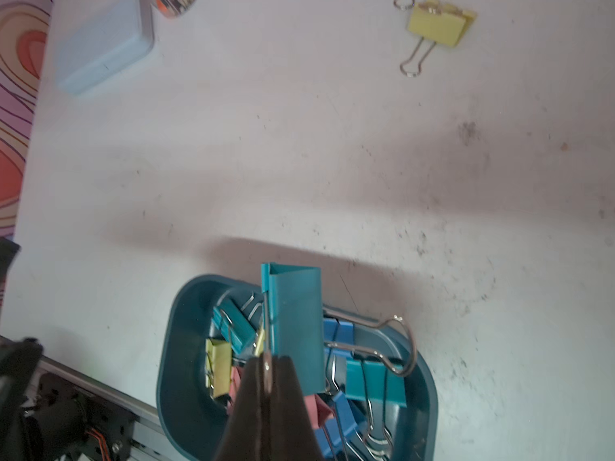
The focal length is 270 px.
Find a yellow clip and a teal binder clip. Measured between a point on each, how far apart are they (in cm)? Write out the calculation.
Yellow clip: at (219, 347), depth ≈ 31.1 cm
Teal binder clip: at (305, 320), depth ≈ 11.9 cm
Difference in the image plane ≈ 12.3 cm
Depth difference = 31.1 − 11.9 = 19.2 cm
Straight-line distance = √(difference in the image plane² + depth difference²) = √(12.3² + 19.2²) = 22.8 cm
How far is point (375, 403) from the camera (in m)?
0.26
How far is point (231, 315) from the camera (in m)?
0.32
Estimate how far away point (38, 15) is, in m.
0.57
